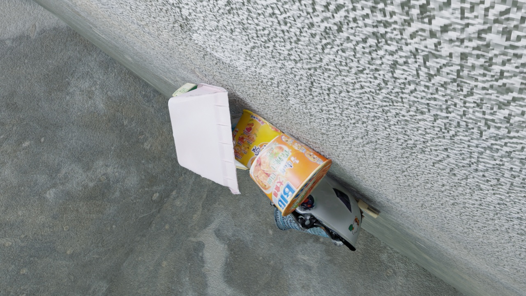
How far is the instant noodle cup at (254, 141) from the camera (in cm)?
87.7
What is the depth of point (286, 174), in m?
0.72
